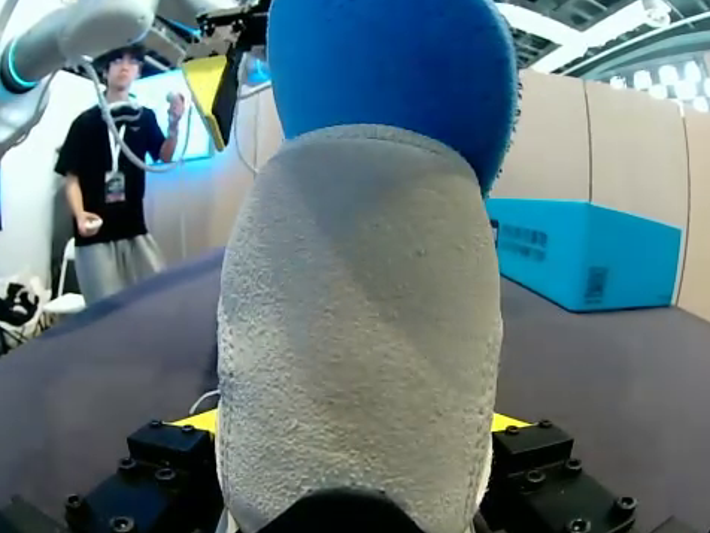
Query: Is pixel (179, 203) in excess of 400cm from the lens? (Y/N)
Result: N
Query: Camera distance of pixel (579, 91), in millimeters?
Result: approx. 1417mm
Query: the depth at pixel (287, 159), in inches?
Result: approx. 3in
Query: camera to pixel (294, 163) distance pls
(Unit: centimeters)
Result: approx. 7cm
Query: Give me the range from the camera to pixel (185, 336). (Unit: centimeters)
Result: approx. 25cm
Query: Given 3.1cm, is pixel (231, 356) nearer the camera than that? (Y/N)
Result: N
